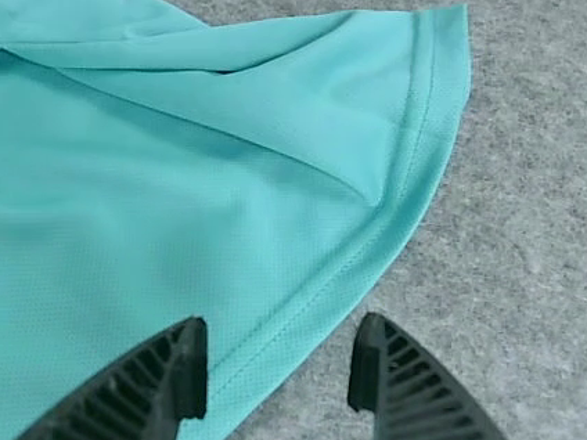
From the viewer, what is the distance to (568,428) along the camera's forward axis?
0.688 ft

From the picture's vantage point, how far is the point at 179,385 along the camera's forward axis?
0.115m

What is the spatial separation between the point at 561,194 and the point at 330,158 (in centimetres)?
9.2

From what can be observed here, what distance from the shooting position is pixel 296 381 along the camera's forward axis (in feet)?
0.663

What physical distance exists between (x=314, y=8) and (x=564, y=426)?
187 millimetres

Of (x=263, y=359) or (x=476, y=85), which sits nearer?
(x=263, y=359)

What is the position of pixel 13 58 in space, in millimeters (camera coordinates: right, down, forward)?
(-106, -61, 233)

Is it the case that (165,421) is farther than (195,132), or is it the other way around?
(195,132)

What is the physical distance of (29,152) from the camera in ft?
0.721

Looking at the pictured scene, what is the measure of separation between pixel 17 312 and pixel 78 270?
0.022 metres

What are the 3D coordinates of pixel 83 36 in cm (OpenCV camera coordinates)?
(-8.1, -7.0, 23.8)

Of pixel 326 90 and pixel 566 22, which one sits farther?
pixel 566 22

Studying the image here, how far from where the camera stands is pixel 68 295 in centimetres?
20.2

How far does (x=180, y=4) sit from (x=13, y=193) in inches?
4.21

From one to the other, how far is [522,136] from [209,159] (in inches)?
5.01

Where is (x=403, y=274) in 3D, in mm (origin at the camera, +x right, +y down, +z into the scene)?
(39, 19, 224)

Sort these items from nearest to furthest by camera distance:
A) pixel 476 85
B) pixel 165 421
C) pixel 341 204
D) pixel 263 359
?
pixel 165 421 < pixel 263 359 < pixel 341 204 < pixel 476 85

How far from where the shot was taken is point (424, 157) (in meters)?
0.242

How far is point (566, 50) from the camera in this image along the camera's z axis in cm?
28.4

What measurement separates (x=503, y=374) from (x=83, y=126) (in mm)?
170

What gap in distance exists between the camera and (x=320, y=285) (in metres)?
0.217

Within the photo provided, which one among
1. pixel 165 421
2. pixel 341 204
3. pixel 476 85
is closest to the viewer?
pixel 165 421

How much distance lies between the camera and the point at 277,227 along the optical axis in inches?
8.83
